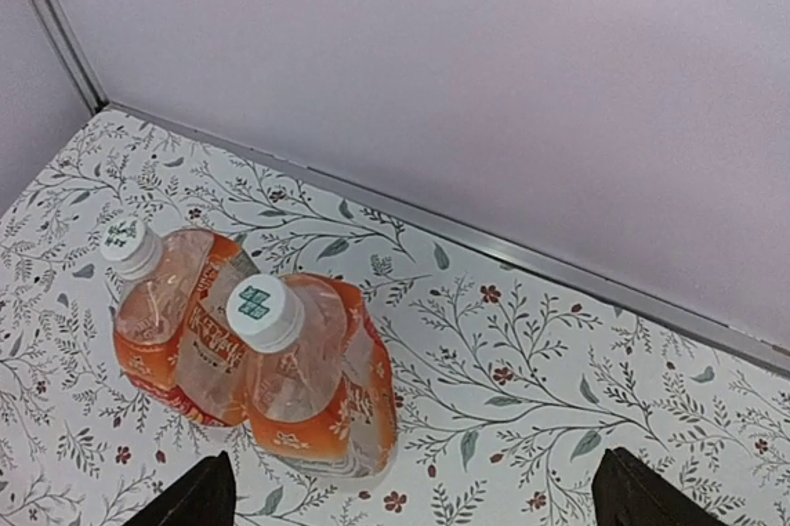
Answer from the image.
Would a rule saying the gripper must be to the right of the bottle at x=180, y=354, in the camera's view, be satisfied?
Yes

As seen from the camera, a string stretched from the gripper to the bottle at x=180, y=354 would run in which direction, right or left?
Left

